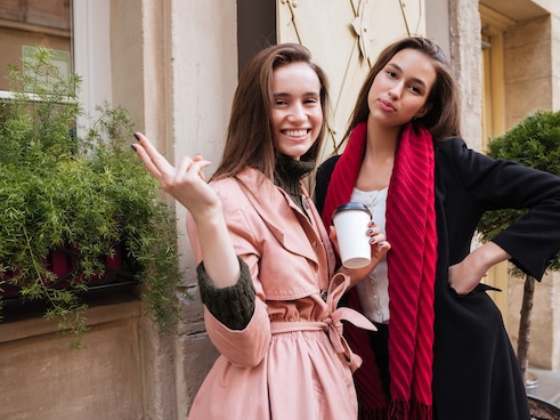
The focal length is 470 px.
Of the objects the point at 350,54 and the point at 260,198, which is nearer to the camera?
the point at 260,198

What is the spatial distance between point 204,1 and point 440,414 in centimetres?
183

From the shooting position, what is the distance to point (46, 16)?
6.38 ft

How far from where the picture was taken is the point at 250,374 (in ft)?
3.94

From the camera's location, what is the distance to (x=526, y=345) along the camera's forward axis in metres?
2.83

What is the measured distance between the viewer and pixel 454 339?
5.14ft

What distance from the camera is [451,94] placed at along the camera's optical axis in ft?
5.47

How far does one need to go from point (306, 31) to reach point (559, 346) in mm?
4065

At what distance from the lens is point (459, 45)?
3.26 meters

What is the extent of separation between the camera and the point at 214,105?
2049mm

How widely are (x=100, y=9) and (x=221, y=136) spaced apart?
76 cm

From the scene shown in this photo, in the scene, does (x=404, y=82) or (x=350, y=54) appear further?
(x=350, y=54)

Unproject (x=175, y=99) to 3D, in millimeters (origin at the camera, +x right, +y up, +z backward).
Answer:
(-420, 442, -1911)

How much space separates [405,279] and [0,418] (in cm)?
145

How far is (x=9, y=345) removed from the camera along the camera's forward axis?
5.47ft

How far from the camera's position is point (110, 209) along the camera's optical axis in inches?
57.5

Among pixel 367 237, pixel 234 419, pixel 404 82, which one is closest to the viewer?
pixel 234 419

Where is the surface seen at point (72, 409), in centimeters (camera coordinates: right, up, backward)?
(-78, -75, -182)

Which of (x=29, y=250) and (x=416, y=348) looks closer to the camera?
(x=29, y=250)

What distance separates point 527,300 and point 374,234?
1.84m

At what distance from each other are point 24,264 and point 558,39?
16.5ft

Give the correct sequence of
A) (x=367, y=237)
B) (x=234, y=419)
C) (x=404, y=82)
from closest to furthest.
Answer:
(x=234, y=419) < (x=367, y=237) < (x=404, y=82)

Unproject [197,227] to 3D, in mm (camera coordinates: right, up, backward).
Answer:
(-178, -38, -1037)
